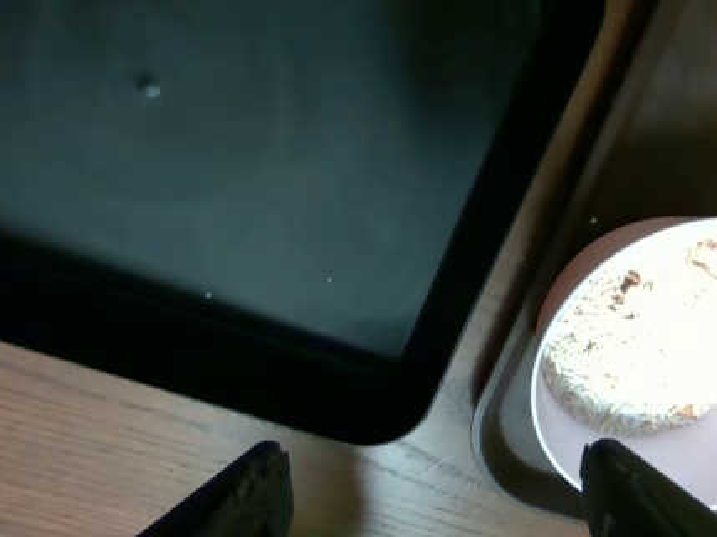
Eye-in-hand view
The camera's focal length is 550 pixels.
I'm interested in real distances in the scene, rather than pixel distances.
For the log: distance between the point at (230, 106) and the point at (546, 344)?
Somewhere around 14.9 cm.
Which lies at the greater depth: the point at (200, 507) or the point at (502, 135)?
The point at (502, 135), by depth.
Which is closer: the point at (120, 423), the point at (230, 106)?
Pretty sure it's the point at (230, 106).
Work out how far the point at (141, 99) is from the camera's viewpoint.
Depth: 21.2 cm.
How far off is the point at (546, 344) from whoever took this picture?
It's 20.2 cm away.
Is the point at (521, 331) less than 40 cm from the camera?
yep
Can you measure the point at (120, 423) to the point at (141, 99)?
Roughly 14.4 cm.
